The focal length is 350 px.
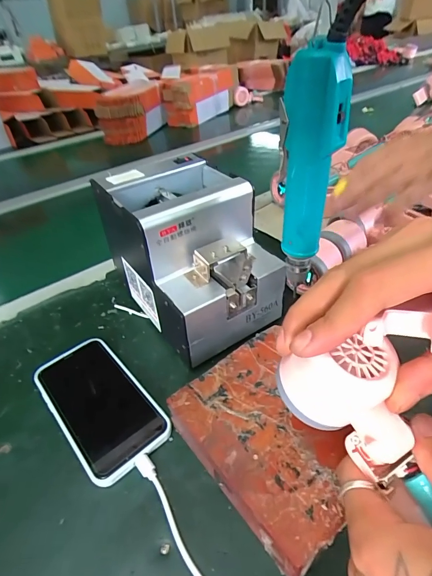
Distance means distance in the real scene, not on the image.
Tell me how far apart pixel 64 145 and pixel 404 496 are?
44.18 inches

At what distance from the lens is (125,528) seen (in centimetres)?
24.8

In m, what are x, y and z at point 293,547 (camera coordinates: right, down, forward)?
(0.046, 0.152, 0.204)

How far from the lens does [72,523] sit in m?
0.252

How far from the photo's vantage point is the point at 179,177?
0.383 m

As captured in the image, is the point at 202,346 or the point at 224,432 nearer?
the point at 224,432

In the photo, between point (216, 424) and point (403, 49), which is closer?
point (216, 424)

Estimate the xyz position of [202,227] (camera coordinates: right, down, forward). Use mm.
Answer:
(-13, -57, 331)

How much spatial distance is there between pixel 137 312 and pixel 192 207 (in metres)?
0.157

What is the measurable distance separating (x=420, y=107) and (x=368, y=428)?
1.209m

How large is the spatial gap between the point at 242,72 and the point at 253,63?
0.055m

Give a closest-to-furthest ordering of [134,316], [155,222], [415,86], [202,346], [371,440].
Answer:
[371,440], [155,222], [202,346], [134,316], [415,86]

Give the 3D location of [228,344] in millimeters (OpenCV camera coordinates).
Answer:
(13, 58, 361)

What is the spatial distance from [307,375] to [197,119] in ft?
3.209

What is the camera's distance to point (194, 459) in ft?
0.934

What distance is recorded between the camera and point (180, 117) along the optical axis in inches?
40.22

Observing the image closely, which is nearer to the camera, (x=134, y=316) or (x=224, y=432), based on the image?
(x=224, y=432)

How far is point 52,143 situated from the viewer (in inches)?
39.97

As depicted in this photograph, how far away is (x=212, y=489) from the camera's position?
26.5cm

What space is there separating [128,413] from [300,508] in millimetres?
161

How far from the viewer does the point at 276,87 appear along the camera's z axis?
4.354ft

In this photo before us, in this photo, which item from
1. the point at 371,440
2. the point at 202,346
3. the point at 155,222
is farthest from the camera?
the point at 202,346

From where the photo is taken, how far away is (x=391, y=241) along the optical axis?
191mm
